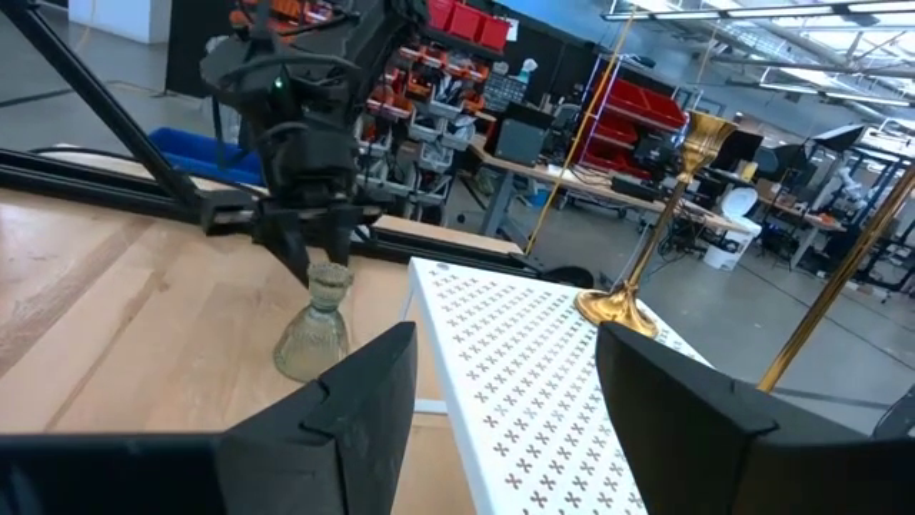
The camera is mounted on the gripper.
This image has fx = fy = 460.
In tool terms, how much left/right and up/down until the tool tip points at the stand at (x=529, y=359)? Reply in plain English.
Answer: The move is 3.0 centimeters to the right and 9.6 centimeters down.
Is the vase less than 68 centimeters from where the fingers end? Write 1 for yes and 0 for no.
Answer: 1
how much further does the gripper need to advance to be level with the stand
Reply in plain English.
Answer: 14.0 centimeters more.
